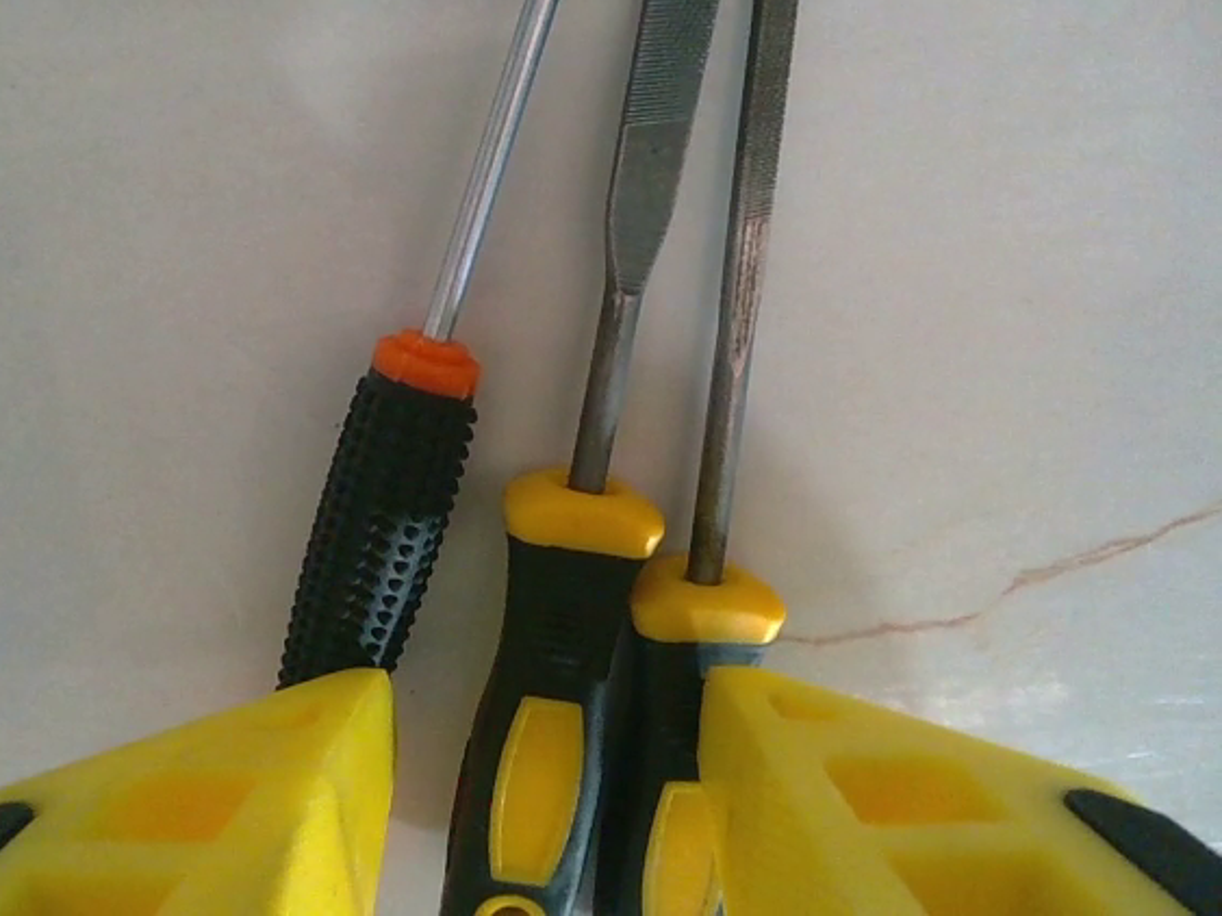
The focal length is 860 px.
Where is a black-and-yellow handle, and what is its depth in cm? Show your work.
Pixel: (578, 545)
Endpoints: (484, 690), (615, 712)
Apparent size = √((615 - 484)² + (712 - 690)²) = 133 px
Physical size ≈ 1.4 cm
Depth = focal length × physical size / apparent size = 860 × 1.4 / 133 = 9.1 cm
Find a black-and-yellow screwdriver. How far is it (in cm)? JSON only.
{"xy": [704, 613], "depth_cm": 9.0}
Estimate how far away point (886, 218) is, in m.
0.090
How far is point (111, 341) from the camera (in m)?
0.090
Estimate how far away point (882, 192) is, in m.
0.089
